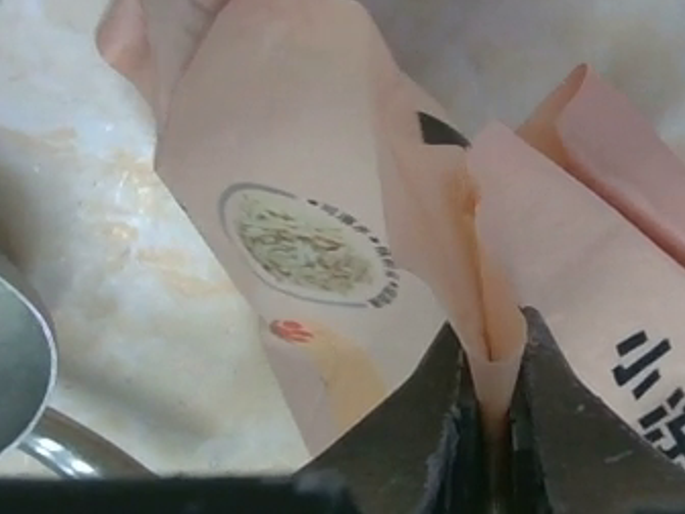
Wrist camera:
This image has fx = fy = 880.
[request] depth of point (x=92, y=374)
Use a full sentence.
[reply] The distance from the camera to point (x=92, y=374) is 31.7 centimeters.
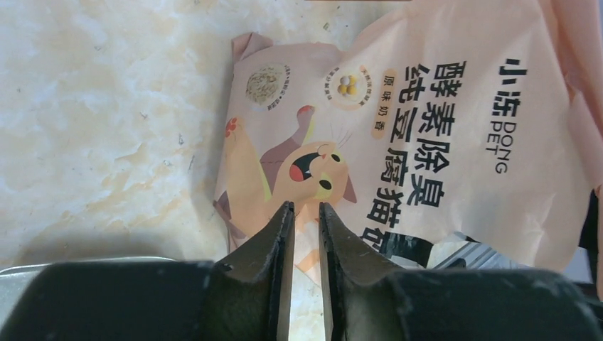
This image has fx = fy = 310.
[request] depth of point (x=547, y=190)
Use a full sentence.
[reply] The distance from the camera to point (x=547, y=190) is 17.0 centimeters.
